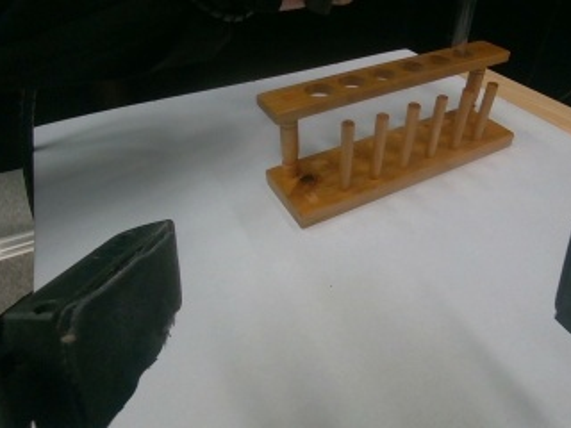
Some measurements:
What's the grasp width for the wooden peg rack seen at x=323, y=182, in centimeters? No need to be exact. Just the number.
10
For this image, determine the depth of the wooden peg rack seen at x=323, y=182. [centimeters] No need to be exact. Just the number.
32
